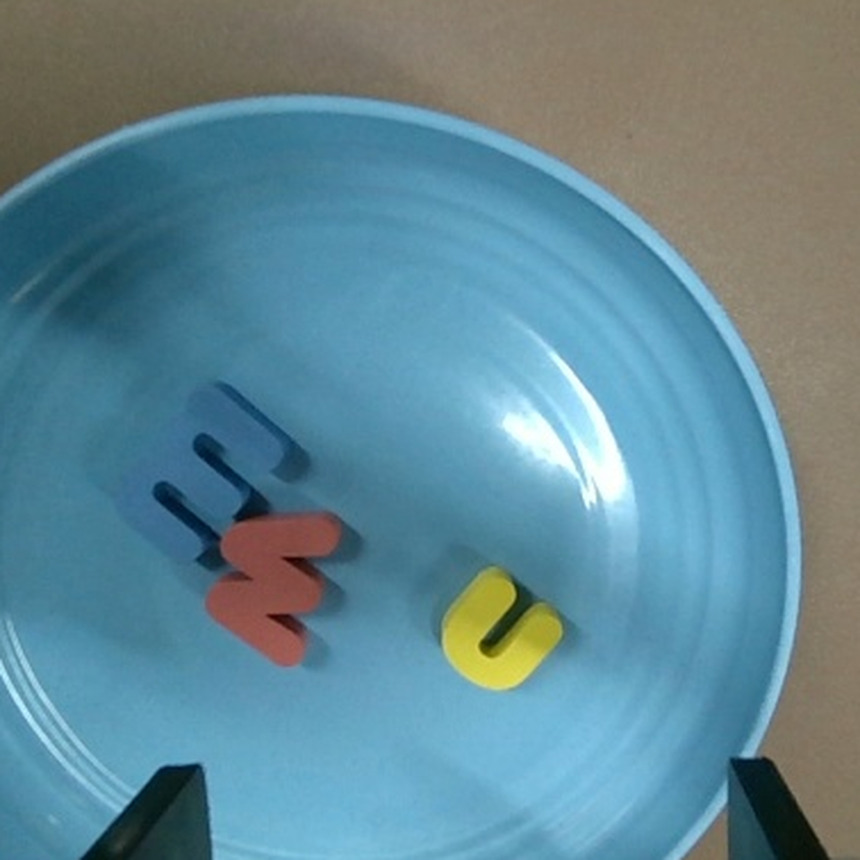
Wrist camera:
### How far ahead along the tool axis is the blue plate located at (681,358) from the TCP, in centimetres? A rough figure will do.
About 3 centimetres.

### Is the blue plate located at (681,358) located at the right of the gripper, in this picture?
Yep.

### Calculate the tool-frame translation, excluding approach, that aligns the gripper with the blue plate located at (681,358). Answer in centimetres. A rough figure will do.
4 centimetres right; 8 centimetres up.

